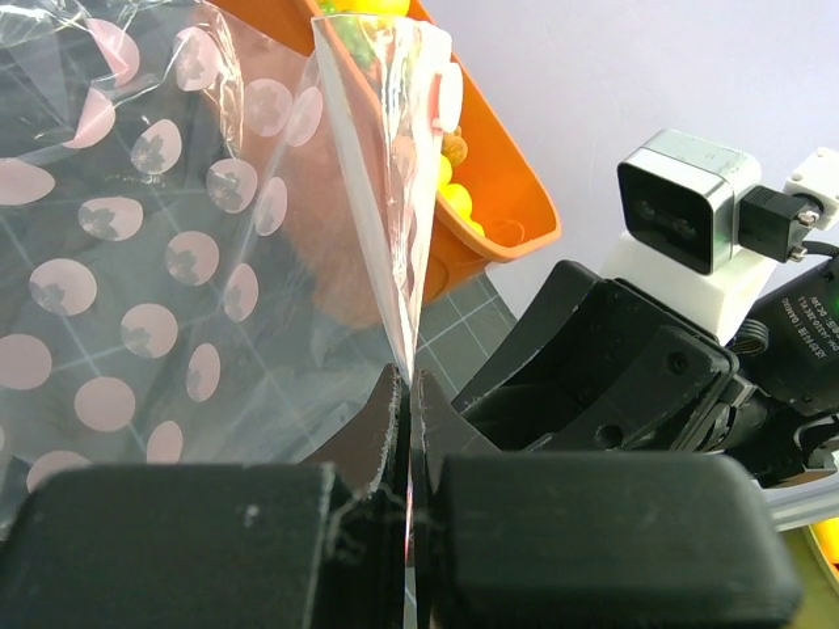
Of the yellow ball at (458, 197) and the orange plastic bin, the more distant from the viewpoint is the orange plastic bin.
